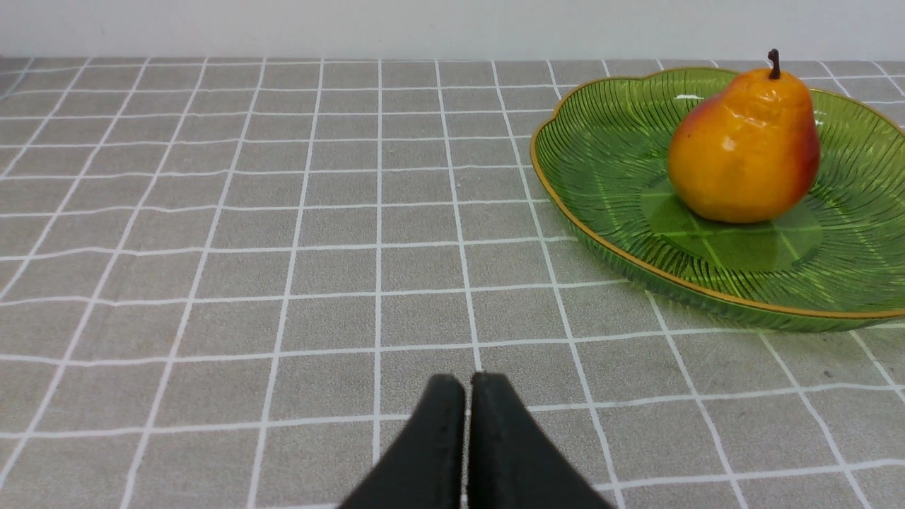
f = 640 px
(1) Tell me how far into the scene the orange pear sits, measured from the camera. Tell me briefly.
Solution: About 332mm from the camera.
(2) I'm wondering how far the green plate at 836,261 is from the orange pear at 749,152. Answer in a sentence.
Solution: The distance is about 88mm.
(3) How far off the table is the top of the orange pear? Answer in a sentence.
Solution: Its top is 90mm up.
